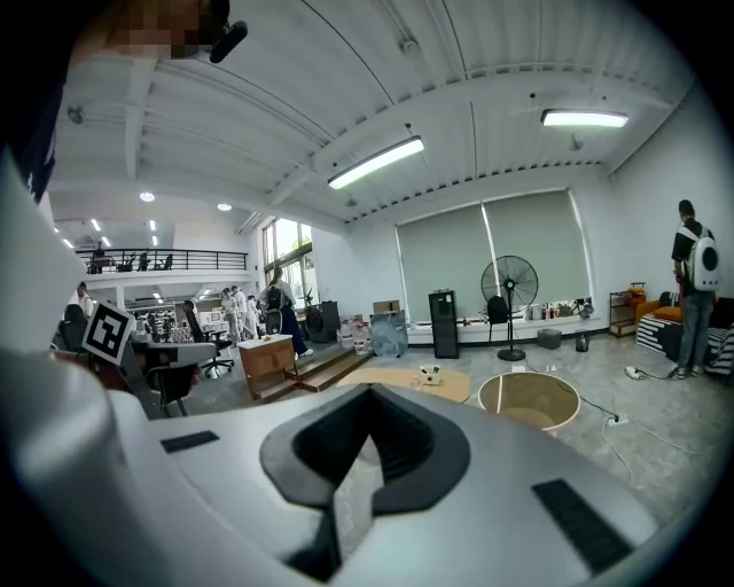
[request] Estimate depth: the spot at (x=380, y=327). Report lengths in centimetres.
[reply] 317.3 cm
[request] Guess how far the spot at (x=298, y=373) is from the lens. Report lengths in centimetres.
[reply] 229.9 cm
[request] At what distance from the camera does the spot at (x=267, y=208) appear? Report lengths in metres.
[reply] 2.270 m
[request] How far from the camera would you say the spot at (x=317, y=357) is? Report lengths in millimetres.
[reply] 2924 mm
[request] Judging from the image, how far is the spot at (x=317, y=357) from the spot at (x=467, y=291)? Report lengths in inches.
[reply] 118.5 in
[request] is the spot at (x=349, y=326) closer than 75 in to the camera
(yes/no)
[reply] No
